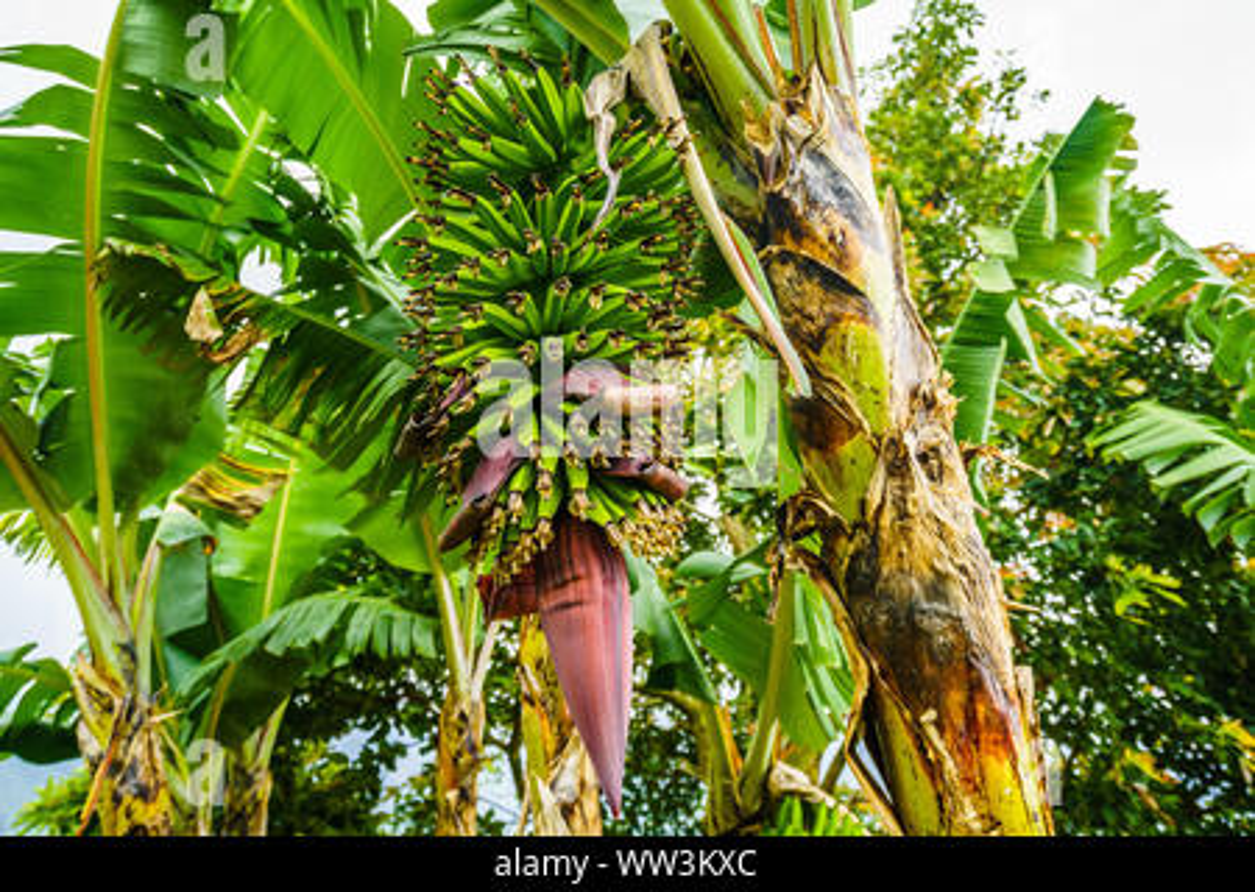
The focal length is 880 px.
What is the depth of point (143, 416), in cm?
174.2
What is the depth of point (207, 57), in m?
1.489
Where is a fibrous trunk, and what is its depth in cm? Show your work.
Position in the image: (121, 756)
Endpoints: (85, 659), (146, 834)
Apparent size = √((146 − 85)² + (834 − 659)²) = 185 px
True size ≈ 38.3 cm
Distance from the camera = focal length × true size ÷ apparent size = 880 × 38.3 ÷ 185 = 182.2 cm
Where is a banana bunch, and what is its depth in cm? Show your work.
Position in the image: (548, 313)
Endpoints: (525, 57), (531, 564)
Apparent size = √((531 − 525)² + (564 − 57)²) = 507 px
True size ≈ 58.0 cm
Distance from the camera = focal length × true size ÷ apparent size = 880 × 58.0 ÷ 507 = 100.7 cm
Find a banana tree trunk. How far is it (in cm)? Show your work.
Position in the image: (893, 486)
Endpoints: (793, 85), (983, 832)
Apparent size = √((983 − 793)² + (832 − 85)²) = 771 px
True size ≈ 92.7 cm
Distance from the camera = focal length × true size ÷ apparent size = 880 × 92.7 ÷ 771 = 105.8 cm
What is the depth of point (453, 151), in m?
1.105
